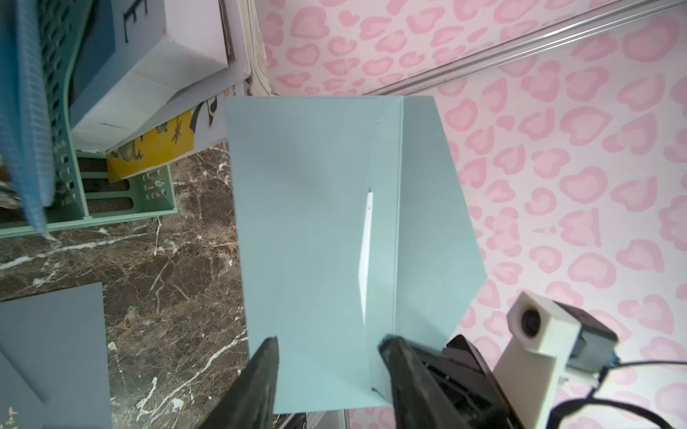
I'm about to grab the envelope. How wide is it? I need it in millimeters. No need to be exact. Just the number.
Answer:
154
What's the depth of the letter paper in this frame? I need it in millimeters. No need to be exact. Just the number.
Answer:
160
